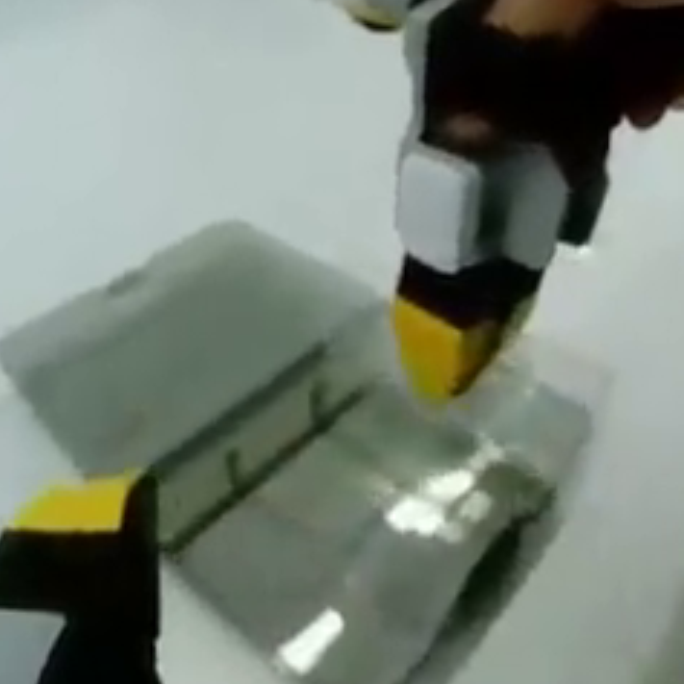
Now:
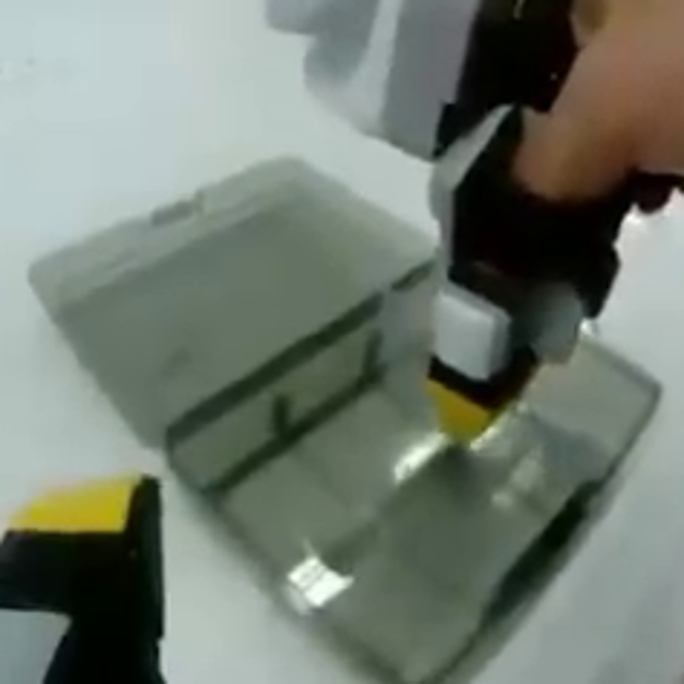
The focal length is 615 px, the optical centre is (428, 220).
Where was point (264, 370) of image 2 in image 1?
[217, 425]
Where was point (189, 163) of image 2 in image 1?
[141, 228]
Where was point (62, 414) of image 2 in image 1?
[36, 476]
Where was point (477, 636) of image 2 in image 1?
[429, 657]
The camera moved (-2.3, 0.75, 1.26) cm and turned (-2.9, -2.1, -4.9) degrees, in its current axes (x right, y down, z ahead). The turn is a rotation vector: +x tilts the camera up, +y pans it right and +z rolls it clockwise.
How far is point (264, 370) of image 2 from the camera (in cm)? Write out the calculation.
Same point in image 1: (217, 425)
Lens distortion: too large to triangulate
Depth ≈ 21.7 cm
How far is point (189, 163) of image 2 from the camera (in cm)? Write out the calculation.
Same point in image 1: (141, 228)
Lens distortion: too large to triangulate
Depth ≈ 37.2 cm
